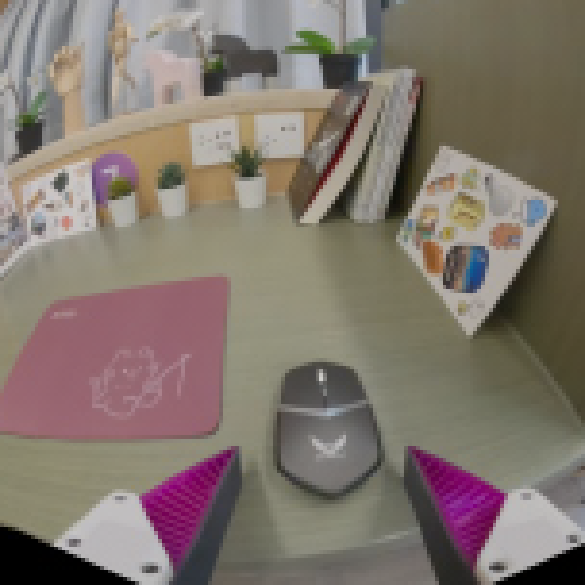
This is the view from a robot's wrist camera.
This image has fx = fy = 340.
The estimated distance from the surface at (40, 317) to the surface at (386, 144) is 538 millimeters.
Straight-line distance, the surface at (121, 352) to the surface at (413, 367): 265 millimeters.
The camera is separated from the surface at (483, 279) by 280 millimeters.
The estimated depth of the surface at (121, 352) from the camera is 289 millimeters.
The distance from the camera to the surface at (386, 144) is 444 millimeters.
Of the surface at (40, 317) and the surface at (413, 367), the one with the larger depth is the surface at (40, 317).
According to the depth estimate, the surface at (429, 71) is 364 millimeters from the camera.
